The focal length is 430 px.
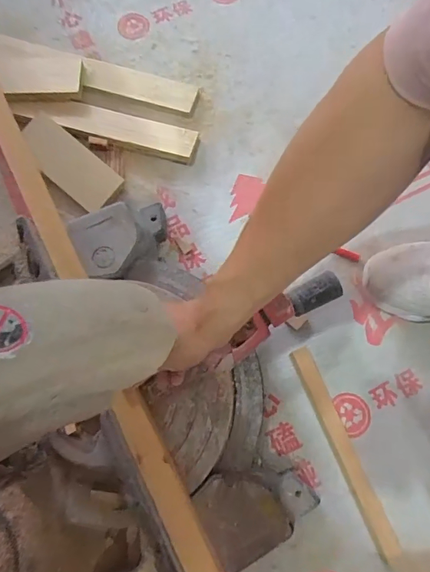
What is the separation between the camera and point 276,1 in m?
0.698

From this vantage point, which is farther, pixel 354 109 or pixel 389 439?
pixel 389 439

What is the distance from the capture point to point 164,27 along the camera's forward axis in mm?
695

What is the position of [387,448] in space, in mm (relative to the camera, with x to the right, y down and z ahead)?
(214, 202, 534)

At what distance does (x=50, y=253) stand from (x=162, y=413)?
0.227m

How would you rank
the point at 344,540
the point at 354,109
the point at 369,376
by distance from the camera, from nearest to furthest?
the point at 354,109 → the point at 344,540 → the point at 369,376

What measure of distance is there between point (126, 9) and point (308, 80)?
319 millimetres

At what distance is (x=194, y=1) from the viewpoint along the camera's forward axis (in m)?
0.710

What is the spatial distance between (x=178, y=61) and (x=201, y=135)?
13.5cm

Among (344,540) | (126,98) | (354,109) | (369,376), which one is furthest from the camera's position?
(126,98)

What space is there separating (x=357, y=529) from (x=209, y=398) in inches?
9.30

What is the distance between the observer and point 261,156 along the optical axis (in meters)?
0.642

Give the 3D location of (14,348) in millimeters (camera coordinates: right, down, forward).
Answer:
(-73, 23, 157)

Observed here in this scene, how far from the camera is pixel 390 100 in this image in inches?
10.27

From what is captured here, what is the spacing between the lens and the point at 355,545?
498 mm

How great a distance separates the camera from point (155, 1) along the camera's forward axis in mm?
702

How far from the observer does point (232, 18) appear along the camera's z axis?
0.693 m

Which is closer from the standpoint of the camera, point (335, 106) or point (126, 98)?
point (335, 106)

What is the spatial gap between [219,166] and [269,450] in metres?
0.399

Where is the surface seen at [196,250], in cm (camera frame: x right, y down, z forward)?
(-2.6, -5.0, 60.2)

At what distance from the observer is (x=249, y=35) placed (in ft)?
2.240

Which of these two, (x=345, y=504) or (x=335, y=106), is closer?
(x=335, y=106)

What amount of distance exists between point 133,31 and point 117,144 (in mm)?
210
